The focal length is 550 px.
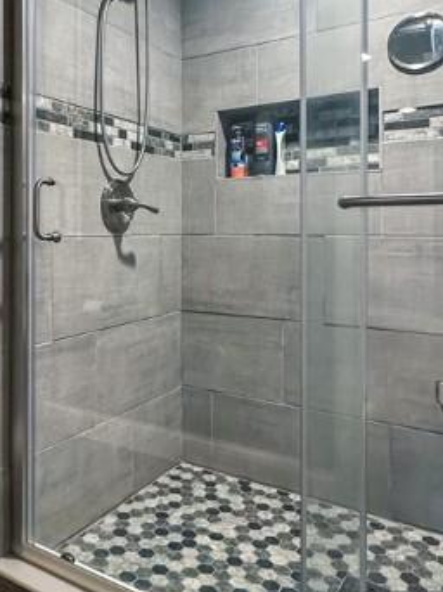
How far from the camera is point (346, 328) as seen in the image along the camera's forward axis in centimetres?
132

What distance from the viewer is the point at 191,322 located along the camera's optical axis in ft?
7.48

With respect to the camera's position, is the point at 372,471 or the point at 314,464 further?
the point at 372,471

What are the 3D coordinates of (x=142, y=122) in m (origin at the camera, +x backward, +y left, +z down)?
(-1.97, 0.30, -0.65)

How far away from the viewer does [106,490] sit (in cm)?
188

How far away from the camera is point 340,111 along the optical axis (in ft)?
4.02

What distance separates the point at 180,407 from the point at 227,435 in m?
0.21

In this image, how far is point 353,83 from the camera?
1228mm

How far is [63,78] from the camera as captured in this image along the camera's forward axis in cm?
156

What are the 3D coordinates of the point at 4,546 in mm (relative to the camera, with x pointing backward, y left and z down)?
(-1449, 589, 666)

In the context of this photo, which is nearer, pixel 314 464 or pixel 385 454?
pixel 314 464

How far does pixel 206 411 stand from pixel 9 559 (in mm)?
1016

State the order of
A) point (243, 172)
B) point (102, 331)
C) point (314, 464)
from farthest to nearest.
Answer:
point (243, 172) → point (102, 331) → point (314, 464)

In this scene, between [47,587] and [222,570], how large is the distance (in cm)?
50

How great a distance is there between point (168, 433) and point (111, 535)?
0.55 m

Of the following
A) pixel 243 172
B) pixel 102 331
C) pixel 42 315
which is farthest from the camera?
pixel 243 172

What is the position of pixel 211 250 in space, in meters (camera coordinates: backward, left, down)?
(-2.23, 0.05, -0.19)

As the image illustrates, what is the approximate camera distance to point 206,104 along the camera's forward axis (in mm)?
2157

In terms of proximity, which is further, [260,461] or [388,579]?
[260,461]

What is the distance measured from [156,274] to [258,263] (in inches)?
15.4

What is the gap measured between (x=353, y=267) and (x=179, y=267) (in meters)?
1.01

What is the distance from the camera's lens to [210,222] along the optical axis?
2216 millimetres

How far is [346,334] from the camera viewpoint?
1.32 metres
